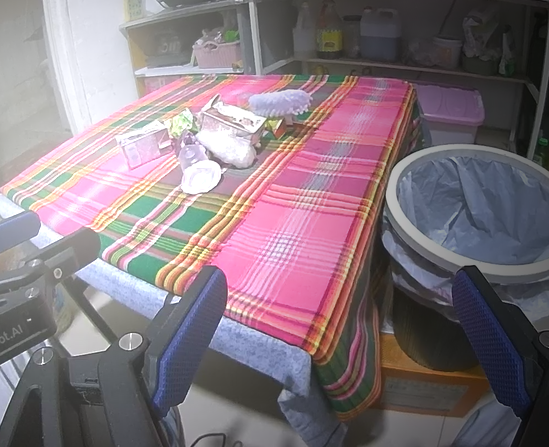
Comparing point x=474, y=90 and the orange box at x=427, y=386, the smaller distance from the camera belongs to the orange box at x=427, y=386.
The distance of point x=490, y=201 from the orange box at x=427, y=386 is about 0.319 m.
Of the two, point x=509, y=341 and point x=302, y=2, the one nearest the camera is point x=509, y=341.
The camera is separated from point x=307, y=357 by 0.209 m.
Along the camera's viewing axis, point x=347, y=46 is 1.265 m out.
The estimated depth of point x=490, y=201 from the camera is 0.419 m.
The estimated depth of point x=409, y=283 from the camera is 0.336 m.
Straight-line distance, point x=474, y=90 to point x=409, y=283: 1.072 m.
